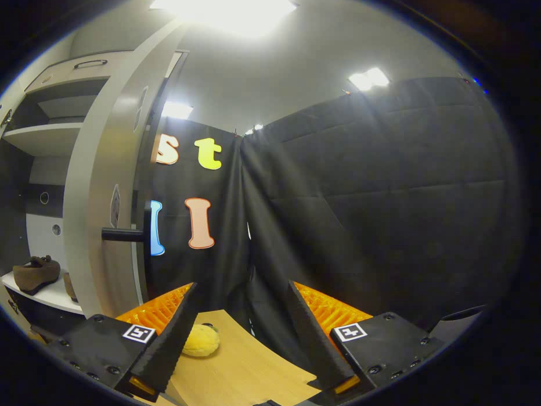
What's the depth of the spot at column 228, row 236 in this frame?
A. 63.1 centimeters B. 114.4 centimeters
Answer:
B. 114.4 centimeters
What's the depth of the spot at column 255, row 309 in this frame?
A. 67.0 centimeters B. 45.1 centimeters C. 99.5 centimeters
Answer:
C. 99.5 centimeters
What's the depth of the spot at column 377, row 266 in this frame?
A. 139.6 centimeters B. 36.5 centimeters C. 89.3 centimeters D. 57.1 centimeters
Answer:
D. 57.1 centimeters
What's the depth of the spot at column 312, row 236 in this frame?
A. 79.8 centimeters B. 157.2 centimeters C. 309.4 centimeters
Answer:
A. 79.8 centimeters
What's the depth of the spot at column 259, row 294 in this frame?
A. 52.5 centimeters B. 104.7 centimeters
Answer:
B. 104.7 centimeters
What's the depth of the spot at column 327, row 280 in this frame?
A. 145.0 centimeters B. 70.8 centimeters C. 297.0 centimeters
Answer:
B. 70.8 centimeters
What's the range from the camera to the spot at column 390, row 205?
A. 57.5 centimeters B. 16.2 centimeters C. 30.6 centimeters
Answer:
A. 57.5 centimeters
